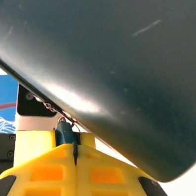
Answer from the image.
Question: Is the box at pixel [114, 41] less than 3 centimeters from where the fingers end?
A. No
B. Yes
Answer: A

